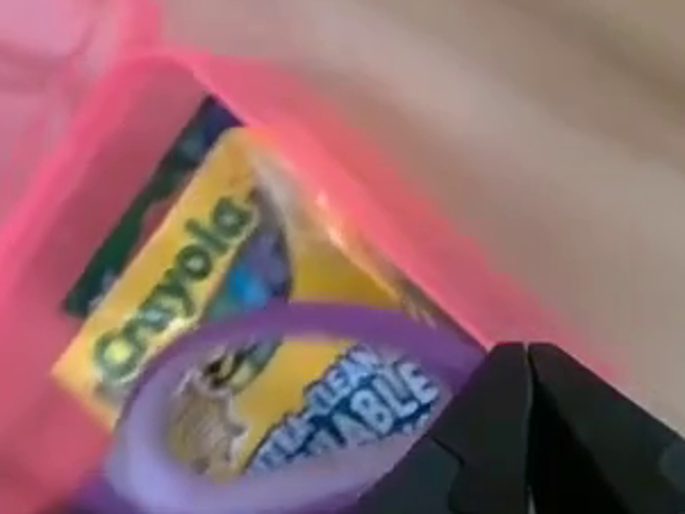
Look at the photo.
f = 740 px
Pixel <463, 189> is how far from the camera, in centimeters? 15.9 centimeters
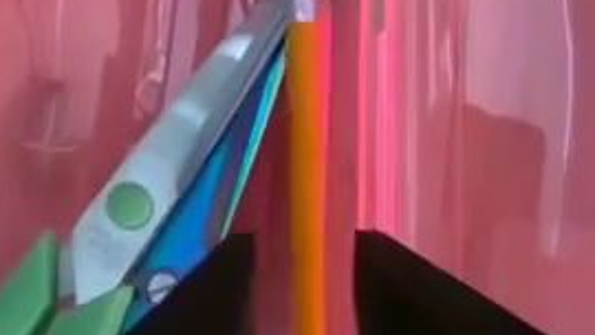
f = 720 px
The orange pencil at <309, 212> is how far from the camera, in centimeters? 16.2 centimeters
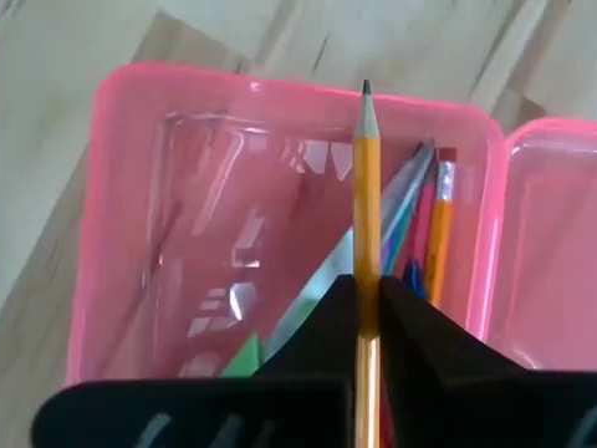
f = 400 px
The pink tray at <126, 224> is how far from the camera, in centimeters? 15.9 centimeters
